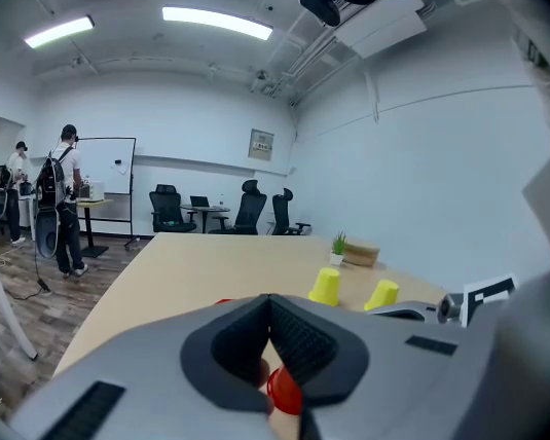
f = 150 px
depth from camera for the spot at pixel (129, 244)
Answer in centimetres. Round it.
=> The camera is 189 cm from the spot at pixel (129, 244).
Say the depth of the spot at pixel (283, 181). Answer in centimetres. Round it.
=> Its depth is about 305 cm.
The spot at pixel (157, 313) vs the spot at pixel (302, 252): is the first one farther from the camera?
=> nope
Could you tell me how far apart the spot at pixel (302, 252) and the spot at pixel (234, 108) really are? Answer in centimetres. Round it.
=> It comes to 283 cm.
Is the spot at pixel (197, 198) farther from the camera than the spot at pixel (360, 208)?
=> yep
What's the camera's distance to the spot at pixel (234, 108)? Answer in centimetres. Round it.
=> 234 cm from the camera.
